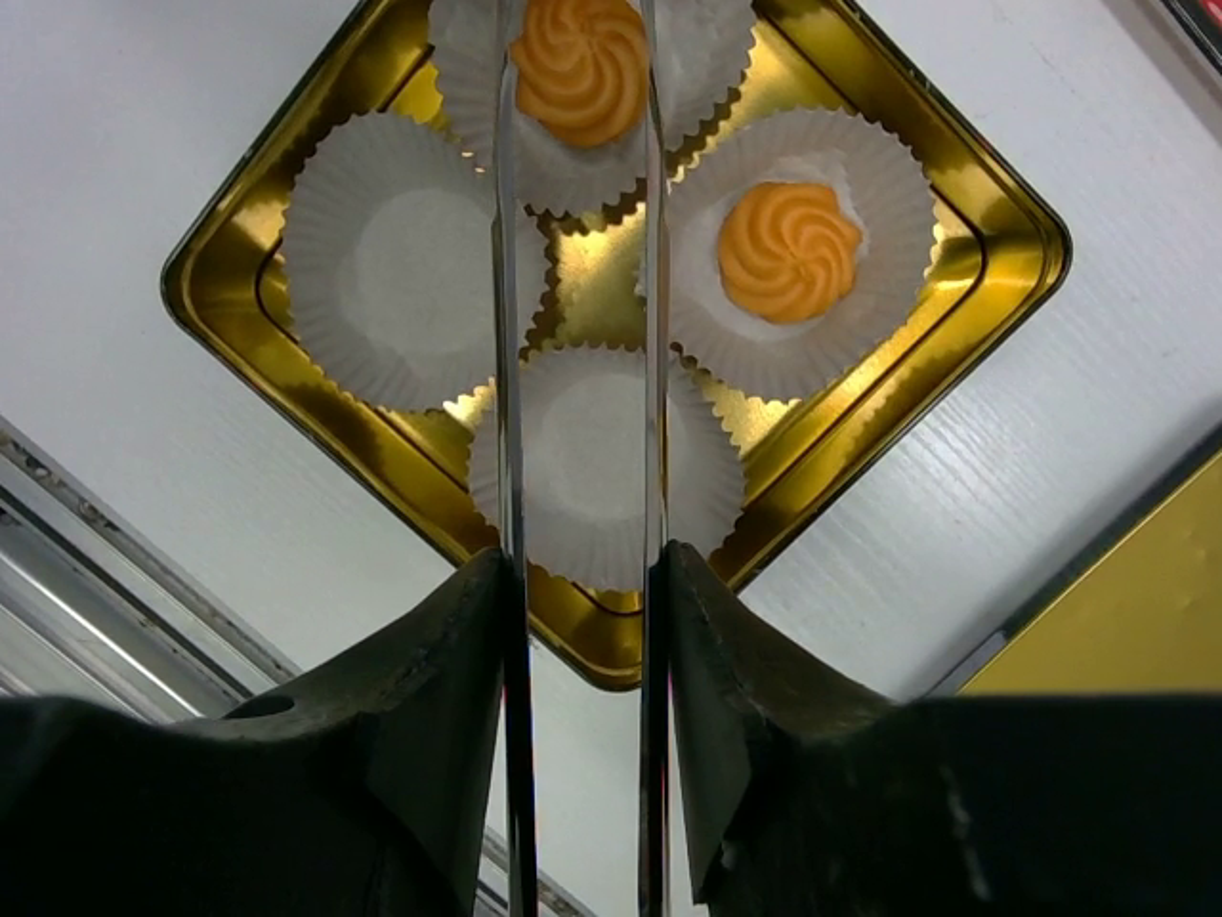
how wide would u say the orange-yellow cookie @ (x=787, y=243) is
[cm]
3.9 cm

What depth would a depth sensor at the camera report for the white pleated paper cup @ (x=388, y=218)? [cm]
22.4 cm

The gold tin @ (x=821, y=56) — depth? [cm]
20.5 cm

